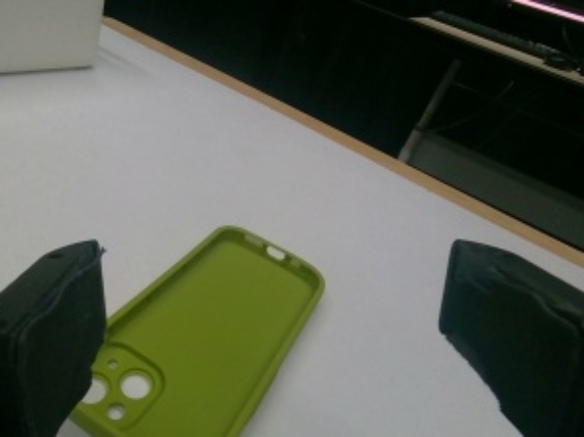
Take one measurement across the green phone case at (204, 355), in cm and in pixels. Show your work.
Real size ≈ 7.6 cm
Endpoints: (122, 309), (265, 390)
Size in pixels = sqrt((265 - 122)^2 + (390 - 309)^2) = 164 px
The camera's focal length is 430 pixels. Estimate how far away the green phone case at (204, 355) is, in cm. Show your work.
Distance = focal length * real size / size in pixels = 430 * 7.6 / 164 = 19.9 cm
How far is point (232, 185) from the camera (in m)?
0.34
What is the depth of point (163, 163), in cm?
33.7
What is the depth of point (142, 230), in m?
0.27
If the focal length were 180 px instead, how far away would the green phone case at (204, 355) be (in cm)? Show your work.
Distance = focal length * real size / size in pixels = 180 * 7.6 / 164 = 8.3 cm
